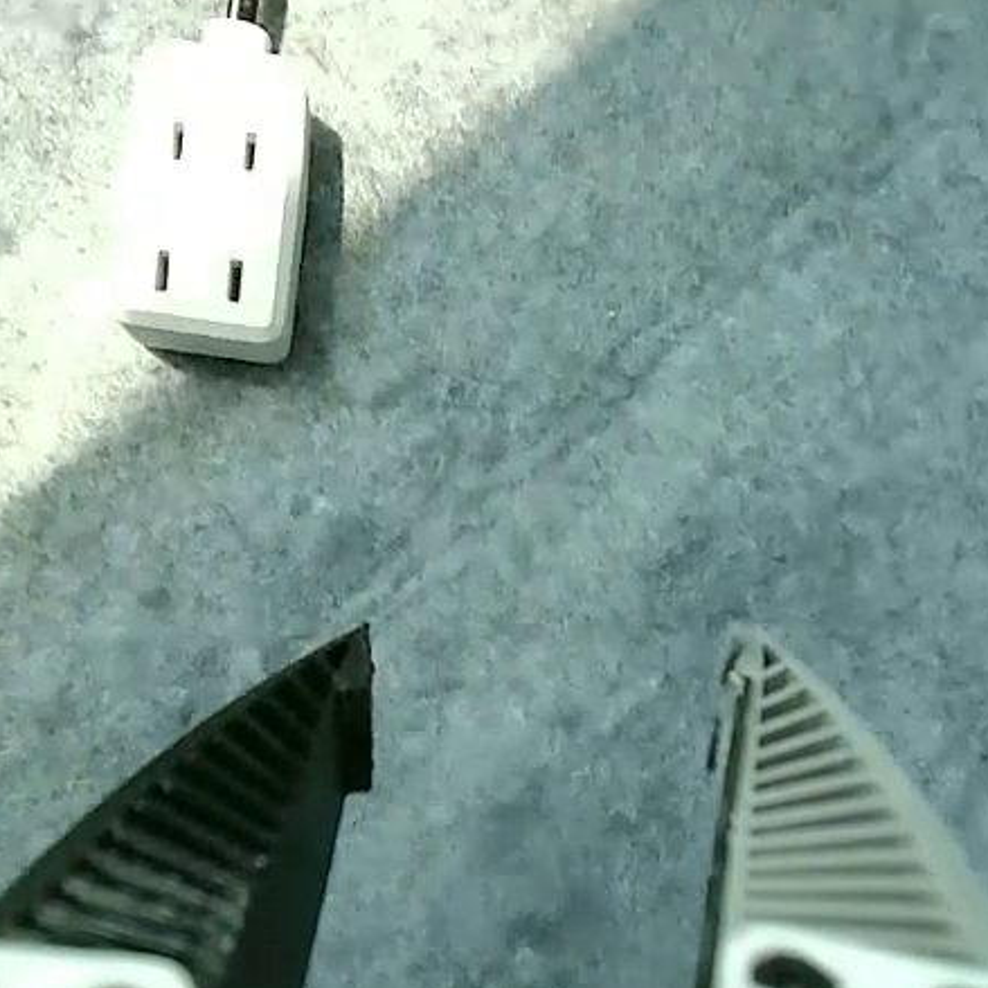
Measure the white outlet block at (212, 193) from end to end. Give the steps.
Actual size ≈ 5.9 cm
Endpoints: (203, 353), (223, 21)
Apparent size = sqrt((223 - 203)^2 + (353 - 21)^2) = 333 px
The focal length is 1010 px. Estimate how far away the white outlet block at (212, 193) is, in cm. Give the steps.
Distance from the camera = focal length * actual size / apparent size = 1010 * 5.9 / 333 = 17.9 cm
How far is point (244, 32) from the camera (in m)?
0.179
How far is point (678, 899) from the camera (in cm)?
18.3
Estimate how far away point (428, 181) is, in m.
0.191
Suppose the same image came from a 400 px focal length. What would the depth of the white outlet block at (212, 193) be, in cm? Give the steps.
Distance from the camera = focal length * actual size / apparent size = 400 * 5.9 / 333 = 7.1 cm
